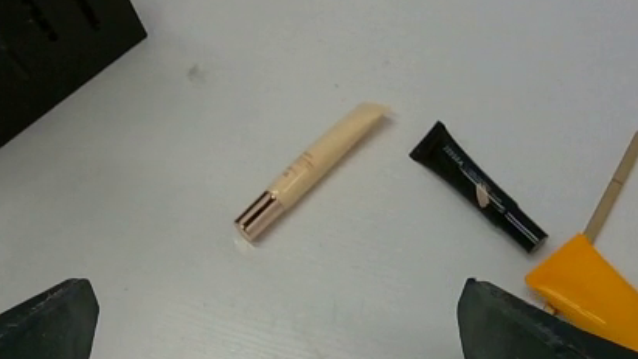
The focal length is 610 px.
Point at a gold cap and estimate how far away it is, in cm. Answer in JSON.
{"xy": [260, 215], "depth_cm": 37.9}
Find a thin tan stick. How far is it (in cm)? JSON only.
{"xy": [615, 187], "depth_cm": 35.8}
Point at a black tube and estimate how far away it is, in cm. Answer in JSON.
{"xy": [478, 187], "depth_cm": 35.6}
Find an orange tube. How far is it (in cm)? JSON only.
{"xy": [620, 305], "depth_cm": 31.2}
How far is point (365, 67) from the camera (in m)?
0.432
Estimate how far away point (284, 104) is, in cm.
43.1
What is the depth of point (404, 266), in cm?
36.1
